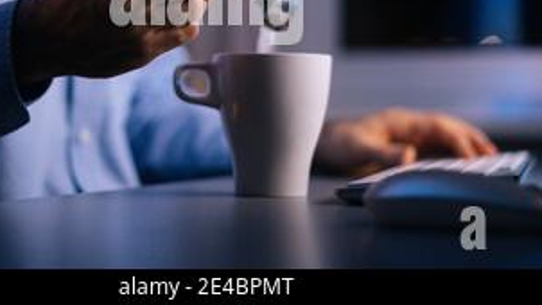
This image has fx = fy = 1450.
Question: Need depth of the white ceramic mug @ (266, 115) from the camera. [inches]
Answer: Close to 38.4 inches.

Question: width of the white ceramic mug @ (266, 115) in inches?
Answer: Close to 3.0 inches.

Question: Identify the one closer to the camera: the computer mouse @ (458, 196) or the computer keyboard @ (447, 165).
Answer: That would be the computer mouse.

